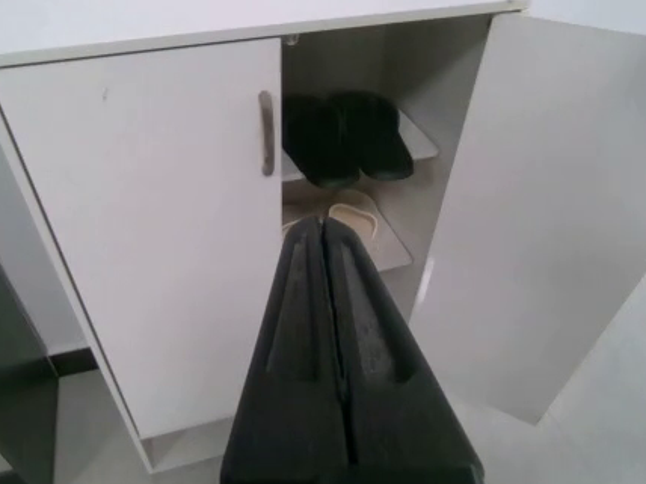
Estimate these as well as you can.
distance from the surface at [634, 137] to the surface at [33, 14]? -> approximately 56.4 centimeters
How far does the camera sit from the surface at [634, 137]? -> approximately 51.4 centimeters
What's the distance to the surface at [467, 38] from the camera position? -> approximately 55.5 centimeters
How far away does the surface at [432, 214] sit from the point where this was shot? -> approximately 66.9 centimeters
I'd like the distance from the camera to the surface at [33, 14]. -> approximately 41.7 centimeters
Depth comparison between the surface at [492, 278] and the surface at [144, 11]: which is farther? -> the surface at [492, 278]
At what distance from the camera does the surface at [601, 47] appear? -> approximately 47.5 centimeters
